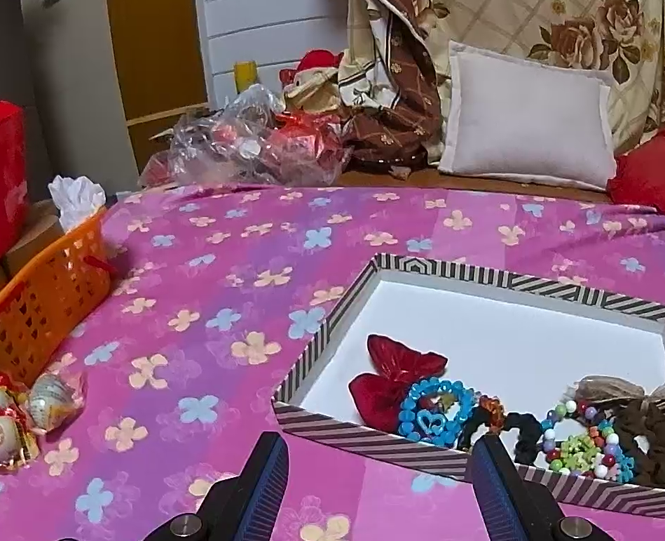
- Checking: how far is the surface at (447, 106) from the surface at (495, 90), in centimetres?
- Straight line: 12.3 centimetres.
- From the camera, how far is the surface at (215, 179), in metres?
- 0.863 metres or so.
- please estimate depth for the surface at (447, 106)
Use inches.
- Roughly 37.7 inches.
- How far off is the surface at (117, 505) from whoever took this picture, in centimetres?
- The surface at (117, 505) sits about 26.9 centimetres away.
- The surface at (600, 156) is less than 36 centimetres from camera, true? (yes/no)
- No.
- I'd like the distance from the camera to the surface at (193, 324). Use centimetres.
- I'd estimate 46.5 centimetres.
